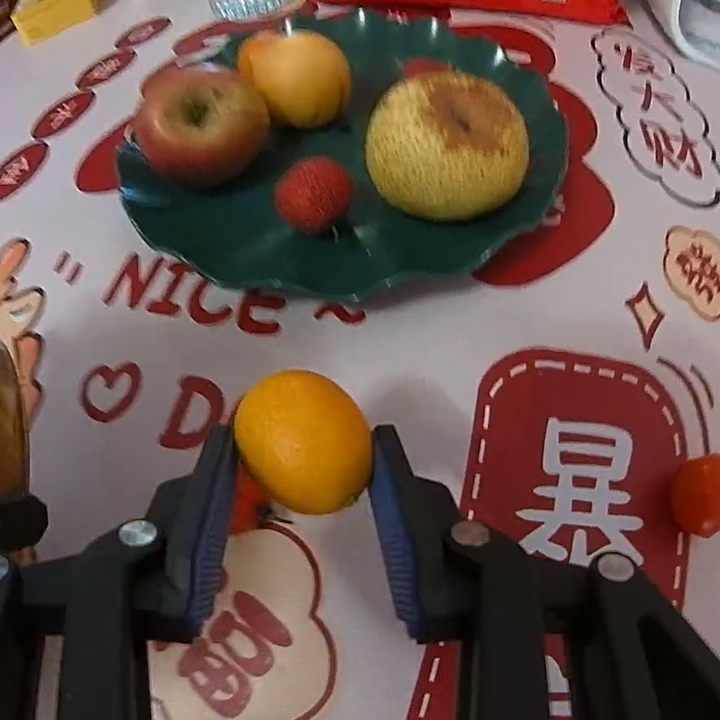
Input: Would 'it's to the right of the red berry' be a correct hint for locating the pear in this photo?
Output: yes
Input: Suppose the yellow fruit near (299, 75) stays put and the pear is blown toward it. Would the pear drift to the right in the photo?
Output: no
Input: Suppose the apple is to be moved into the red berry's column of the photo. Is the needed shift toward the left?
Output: no
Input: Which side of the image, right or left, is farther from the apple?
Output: right
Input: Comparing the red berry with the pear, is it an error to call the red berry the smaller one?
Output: no
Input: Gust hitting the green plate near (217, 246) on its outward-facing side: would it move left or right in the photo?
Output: right
